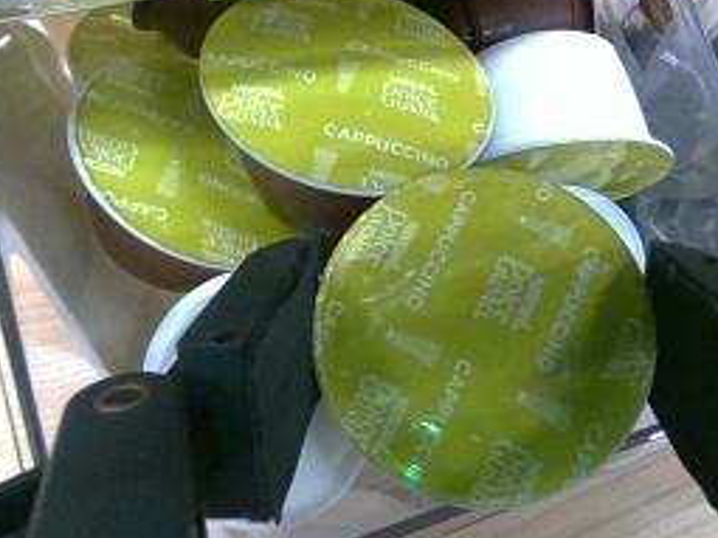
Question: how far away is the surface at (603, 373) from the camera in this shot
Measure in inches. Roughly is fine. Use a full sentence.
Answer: The distance between the lens and the surface at (603, 373) is 3 in.

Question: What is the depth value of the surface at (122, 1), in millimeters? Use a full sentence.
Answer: In camera coordinates, the surface at (122, 1) has a depth of 95 mm.

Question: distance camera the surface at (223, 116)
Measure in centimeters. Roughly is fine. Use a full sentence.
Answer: The distance between the lens and the surface at (223, 116) is 10 cm.

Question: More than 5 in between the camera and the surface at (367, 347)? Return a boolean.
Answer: false

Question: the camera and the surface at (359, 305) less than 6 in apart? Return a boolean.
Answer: true

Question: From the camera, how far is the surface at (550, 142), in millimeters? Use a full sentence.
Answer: The range from the camera to the surface at (550, 142) is 112 mm.

